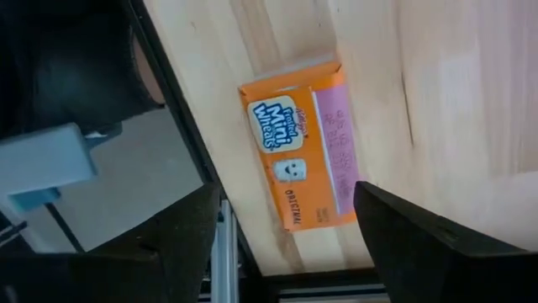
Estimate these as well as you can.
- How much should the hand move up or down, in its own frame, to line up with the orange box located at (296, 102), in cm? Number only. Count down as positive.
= -3.5
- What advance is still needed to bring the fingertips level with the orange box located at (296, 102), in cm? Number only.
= 1.2
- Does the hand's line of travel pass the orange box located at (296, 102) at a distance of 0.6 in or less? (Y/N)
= N
